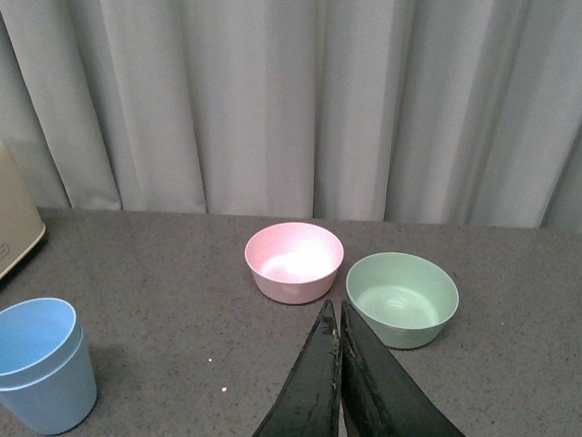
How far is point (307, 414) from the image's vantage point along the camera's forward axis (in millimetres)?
64

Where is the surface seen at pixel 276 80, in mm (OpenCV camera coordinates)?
(-18, -175, 513)

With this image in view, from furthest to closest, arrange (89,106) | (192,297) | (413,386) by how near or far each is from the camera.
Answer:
(89,106) > (192,297) > (413,386)

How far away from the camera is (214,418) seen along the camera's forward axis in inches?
14.02

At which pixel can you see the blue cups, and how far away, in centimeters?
(34,364), 28.9 centimeters

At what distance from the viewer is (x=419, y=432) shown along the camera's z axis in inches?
2.40

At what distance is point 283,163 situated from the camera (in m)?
0.58

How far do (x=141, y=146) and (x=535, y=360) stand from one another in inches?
21.67

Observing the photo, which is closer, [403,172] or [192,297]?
[192,297]

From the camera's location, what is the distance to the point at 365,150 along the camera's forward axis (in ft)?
1.88

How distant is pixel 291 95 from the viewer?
528mm

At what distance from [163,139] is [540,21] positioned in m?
0.52

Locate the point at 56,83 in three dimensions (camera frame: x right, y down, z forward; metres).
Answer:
(-0.306, -0.176, 0.526)

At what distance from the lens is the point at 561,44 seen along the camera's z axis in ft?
1.65

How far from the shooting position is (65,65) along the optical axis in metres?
0.52

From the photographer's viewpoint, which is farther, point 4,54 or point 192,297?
point 4,54

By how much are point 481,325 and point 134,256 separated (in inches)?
17.56

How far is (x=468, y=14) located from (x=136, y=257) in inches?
20.68
